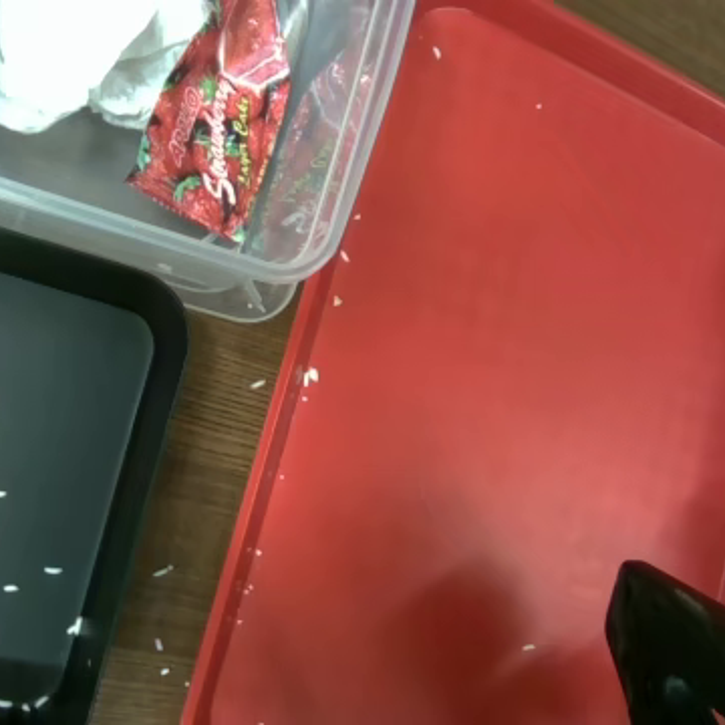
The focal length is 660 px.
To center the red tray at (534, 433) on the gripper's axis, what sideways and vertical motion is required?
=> 11.9cm to the right and 10.4cm down
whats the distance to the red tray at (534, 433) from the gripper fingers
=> about 26.4cm
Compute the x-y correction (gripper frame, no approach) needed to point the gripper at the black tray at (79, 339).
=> 8.9cm to the left and 3.6cm down
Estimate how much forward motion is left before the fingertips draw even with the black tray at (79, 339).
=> about 17.4cm
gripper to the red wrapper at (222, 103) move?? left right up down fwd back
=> 3.2cm to the left, 5.0cm up and 22.2cm forward
